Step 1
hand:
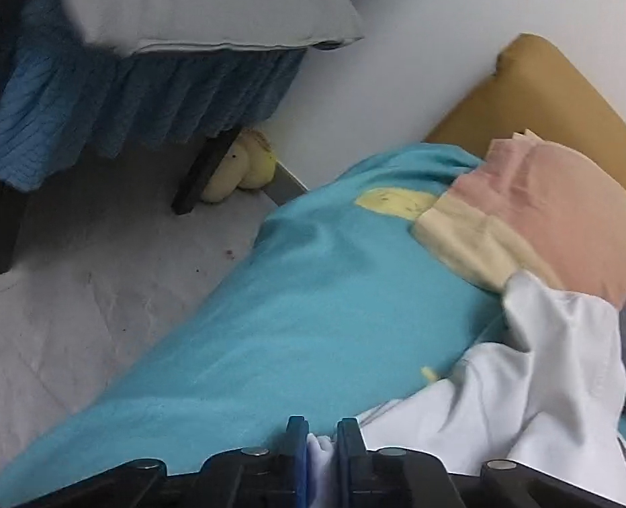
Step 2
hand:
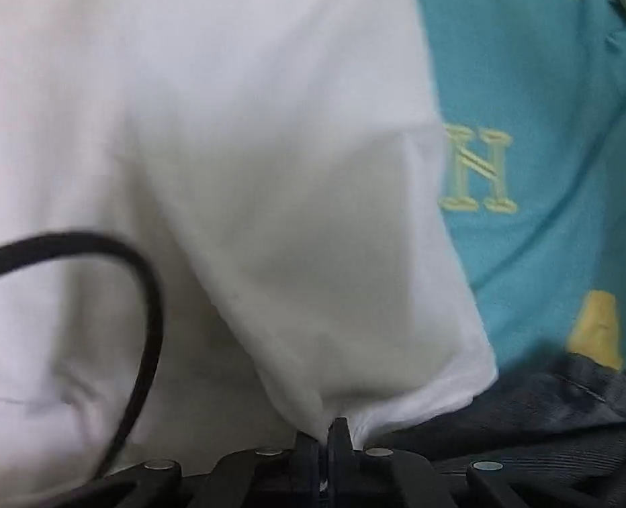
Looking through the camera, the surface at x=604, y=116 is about 28.3 cm away.
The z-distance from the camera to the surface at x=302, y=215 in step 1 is 37.7 cm.
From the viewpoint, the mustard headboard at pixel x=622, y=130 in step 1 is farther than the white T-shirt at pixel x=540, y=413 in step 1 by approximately 42.5 cm.
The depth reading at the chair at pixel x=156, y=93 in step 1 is 52.2 cm.
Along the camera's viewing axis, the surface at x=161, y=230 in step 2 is 18.2 cm out.
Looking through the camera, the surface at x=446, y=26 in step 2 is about 24.6 cm away.
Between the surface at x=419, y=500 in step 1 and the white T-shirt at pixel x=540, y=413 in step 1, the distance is 14.4 cm.
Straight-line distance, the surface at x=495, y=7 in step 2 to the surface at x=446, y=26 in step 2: 4.3 cm.
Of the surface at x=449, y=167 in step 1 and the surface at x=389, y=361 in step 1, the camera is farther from the surface at x=449, y=167 in step 1.
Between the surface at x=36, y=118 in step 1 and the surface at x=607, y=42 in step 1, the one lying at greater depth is the surface at x=607, y=42 in step 1.
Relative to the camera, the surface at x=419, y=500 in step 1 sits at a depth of 7.8 cm.
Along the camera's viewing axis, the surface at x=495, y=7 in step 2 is 25.7 cm out.
